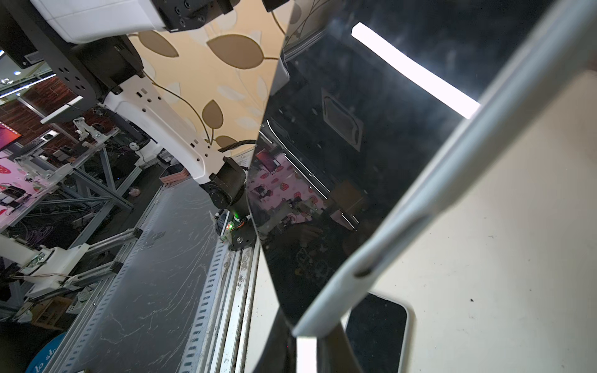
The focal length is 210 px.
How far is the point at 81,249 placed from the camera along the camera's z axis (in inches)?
30.30

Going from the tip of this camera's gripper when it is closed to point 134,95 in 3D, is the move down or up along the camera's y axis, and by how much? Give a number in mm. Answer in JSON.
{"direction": "up", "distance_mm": 176}

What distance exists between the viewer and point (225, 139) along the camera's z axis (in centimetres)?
76.9

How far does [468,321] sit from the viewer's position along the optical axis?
246mm

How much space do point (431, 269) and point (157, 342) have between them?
513 mm

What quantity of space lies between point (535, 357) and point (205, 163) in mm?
512

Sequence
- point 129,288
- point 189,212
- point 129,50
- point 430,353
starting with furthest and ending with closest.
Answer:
point 189,212
point 129,288
point 129,50
point 430,353

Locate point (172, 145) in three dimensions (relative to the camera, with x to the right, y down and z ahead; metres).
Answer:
(-0.241, -0.060, 0.375)

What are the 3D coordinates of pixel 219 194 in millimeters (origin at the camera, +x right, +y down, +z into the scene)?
(-185, 26, 449)

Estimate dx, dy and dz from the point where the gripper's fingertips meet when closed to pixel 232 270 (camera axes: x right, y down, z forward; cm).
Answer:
(-15.7, 12.7, 35.1)

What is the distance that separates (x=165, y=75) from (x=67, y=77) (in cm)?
39.8

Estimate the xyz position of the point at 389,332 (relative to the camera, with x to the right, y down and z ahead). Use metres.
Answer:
(0.104, 0.179, 0.264)

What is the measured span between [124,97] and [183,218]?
0.44 m

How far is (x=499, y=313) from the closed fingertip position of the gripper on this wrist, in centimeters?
28.1

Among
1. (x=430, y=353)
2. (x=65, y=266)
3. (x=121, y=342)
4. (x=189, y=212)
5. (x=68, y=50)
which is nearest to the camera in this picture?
(x=430, y=353)

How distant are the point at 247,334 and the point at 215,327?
0.07 meters

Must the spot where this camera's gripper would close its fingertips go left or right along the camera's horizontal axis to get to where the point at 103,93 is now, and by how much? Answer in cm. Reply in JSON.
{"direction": "left", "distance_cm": 29.6}

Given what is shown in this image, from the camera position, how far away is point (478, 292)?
0.26m

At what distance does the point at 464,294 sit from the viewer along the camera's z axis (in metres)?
0.26

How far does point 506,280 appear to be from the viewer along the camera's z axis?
25.5 cm

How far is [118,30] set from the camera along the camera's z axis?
228 mm

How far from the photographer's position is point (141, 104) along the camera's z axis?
0.33 m

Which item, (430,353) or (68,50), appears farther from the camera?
(68,50)

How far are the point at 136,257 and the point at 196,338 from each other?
16.22 inches

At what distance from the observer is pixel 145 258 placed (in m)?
0.61

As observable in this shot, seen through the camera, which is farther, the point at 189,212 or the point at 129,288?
the point at 189,212

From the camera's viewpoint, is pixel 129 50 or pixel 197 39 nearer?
pixel 129 50
